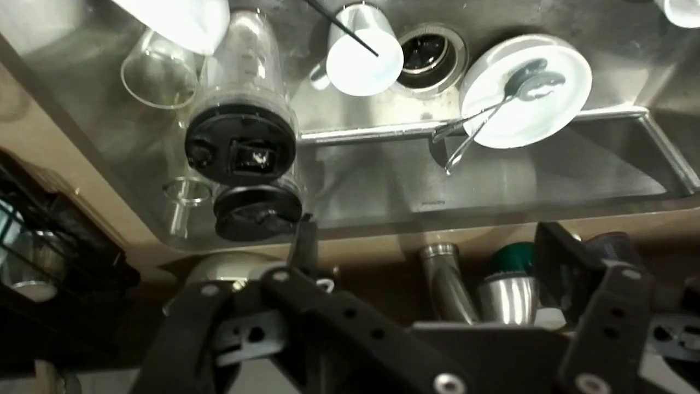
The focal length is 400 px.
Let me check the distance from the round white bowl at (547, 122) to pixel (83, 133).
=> My estimate is 60.3 cm.
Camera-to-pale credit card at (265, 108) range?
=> I don't see any pale credit card in this image.
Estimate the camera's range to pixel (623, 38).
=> Around 53.2 cm.
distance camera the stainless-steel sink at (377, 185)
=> Roughly 59.7 cm from the viewpoint.
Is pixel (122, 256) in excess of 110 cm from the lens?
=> no
